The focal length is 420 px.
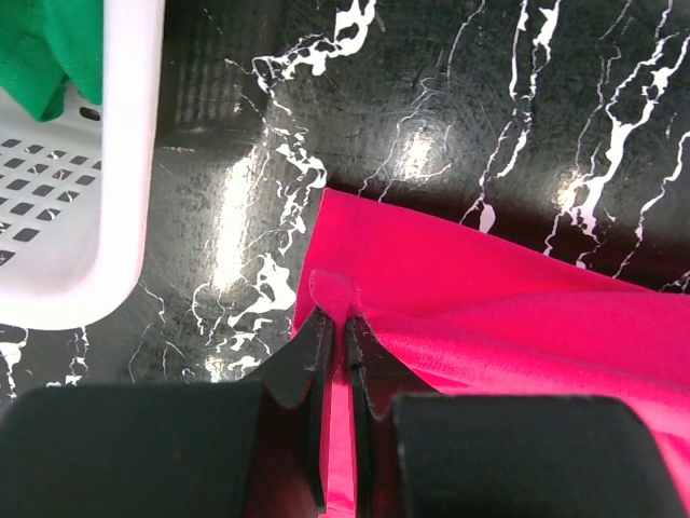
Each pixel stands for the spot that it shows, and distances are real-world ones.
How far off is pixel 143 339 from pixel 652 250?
1.066 feet

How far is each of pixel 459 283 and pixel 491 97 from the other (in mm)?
95

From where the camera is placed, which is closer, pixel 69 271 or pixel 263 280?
pixel 69 271

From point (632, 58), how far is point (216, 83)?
0.669 ft

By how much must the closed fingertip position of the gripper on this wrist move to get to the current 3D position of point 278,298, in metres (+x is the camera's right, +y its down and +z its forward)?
(-0.041, 0.003, 0.114)

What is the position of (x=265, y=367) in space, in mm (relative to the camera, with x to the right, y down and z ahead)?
(-17, 22, 89)

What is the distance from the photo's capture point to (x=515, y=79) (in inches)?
8.12

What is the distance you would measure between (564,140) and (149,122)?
0.659ft

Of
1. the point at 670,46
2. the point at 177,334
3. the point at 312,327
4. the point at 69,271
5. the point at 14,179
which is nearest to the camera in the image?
the point at 312,327

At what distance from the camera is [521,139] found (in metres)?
0.220

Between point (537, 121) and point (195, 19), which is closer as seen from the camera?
point (195, 19)

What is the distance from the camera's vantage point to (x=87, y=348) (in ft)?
0.920

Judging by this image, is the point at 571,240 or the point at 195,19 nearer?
the point at 195,19

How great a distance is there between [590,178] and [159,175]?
0.774 ft

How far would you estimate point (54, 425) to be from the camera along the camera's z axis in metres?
0.031

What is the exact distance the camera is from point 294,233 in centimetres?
24.3

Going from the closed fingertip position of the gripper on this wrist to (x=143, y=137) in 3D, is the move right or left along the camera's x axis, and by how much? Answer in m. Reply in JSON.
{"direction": "left", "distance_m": 0.054}

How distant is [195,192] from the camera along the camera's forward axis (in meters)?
0.232

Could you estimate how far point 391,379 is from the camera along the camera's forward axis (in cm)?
8.3

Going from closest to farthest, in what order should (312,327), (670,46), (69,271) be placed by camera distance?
1. (312,327)
2. (69,271)
3. (670,46)

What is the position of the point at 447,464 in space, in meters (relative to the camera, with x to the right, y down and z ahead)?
(0.008, 0.016, 0.034)

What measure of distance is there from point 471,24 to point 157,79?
0.151 m

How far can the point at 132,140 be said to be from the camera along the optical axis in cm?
11.5

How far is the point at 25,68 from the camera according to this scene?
17.4 centimetres

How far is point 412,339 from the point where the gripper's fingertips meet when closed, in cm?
2.7

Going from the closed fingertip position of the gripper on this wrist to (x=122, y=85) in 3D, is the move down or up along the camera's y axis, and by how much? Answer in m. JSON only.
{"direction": "up", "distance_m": 0.065}

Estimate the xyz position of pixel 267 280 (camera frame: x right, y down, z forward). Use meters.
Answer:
(-0.048, 0.010, 0.257)
